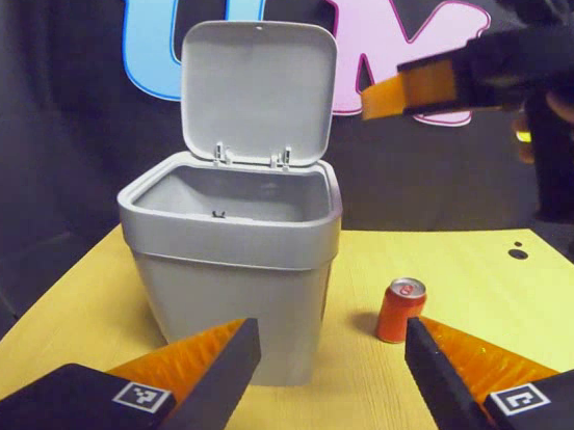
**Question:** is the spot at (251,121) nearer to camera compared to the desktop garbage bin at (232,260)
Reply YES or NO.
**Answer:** NO

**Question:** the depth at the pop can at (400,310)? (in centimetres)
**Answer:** approx. 45 cm

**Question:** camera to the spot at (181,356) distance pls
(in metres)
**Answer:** approx. 0.12 m

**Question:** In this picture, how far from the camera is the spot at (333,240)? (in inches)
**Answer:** approx. 11 in

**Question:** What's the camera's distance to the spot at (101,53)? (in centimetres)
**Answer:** approx. 54 cm

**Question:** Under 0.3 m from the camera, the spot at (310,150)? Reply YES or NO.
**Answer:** NO

